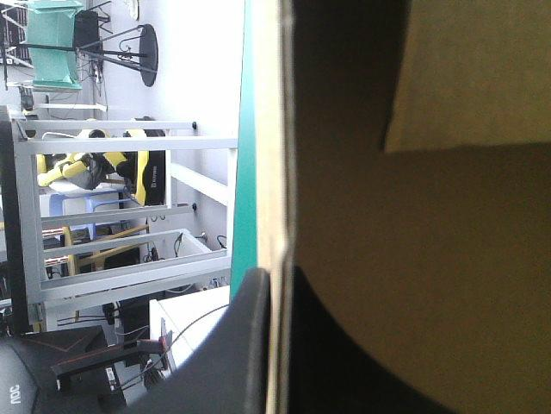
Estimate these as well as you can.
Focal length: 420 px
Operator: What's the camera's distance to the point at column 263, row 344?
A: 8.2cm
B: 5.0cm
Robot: A
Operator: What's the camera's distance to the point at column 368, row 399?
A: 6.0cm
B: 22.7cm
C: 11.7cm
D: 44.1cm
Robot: A
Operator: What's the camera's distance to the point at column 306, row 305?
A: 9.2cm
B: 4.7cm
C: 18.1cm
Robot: A
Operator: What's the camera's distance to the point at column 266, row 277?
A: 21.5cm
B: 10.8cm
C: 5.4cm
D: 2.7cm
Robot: B
